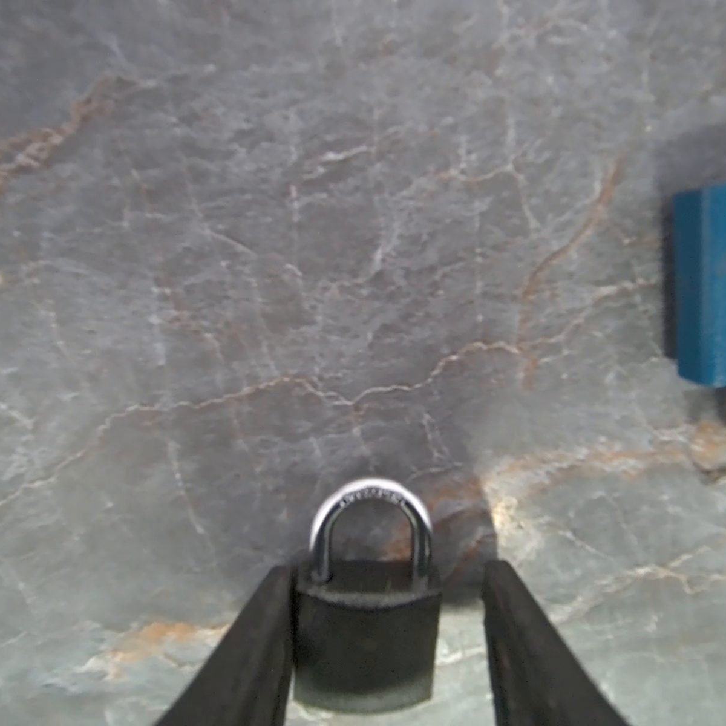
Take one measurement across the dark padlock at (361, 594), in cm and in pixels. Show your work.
Real size ≈ 3.1 cm
Opposite edges: (296, 593), (441, 597)
Apparent size = √((441 - 296)² + (597 - 593)²) = 145 px
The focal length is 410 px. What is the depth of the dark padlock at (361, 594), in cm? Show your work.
Depth = focal length × real size / apparent size = 410 × 3.1 / 145 = 8.8 cm
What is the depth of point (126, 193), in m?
0.079
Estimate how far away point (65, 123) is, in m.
0.076
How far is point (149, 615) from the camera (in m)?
0.099
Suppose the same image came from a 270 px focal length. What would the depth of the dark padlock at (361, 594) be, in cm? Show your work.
Depth = focal length × real size / apparent size = 270 × 3.1 / 145 = 5.8 cm
